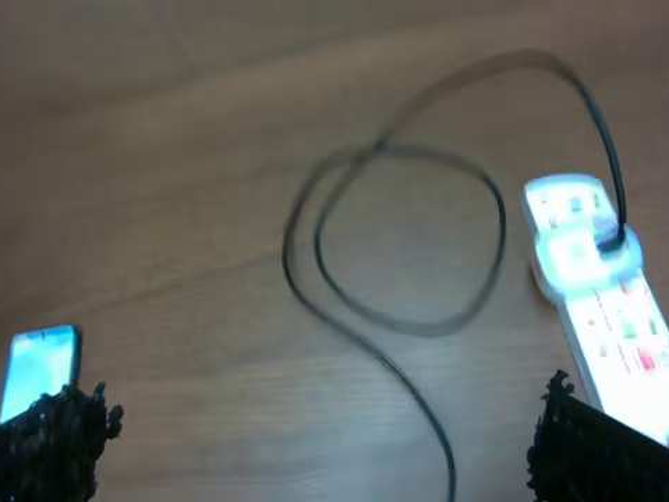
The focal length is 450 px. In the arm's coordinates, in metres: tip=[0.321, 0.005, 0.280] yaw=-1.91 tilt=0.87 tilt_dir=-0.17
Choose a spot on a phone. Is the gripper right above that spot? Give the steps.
Phone: at (43, 354)
Spot straight below the gripper: (394, 444)
Offset right in the picture ≈ -0.338 m
Offset up in the picture ≈ 0.077 m
Picture right, in the arm's axes = (cos(yaw), sin(yaw)) = (cos(-1.91), sin(-1.91)) = (-0.333, -0.943)
Picture up, in the arm's axes = (-sin(yaw), cos(yaw)) = (0.943, -0.333)
Move = offset right × picture right + offset up × picture up = -0.338 × (-0.333, -0.943) + 0.077 × (0.943, -0.333) = (0.185, 0.293) m
New position = tip + move = (0.321, 0.005) + (0.185, 0.293) = (0.506, 0.298) m
Distance to move = √(0.185² + 0.293²) = 0.347 m
Lined up (within 0.02 m)? 0.347 ≥ 0.02, so no
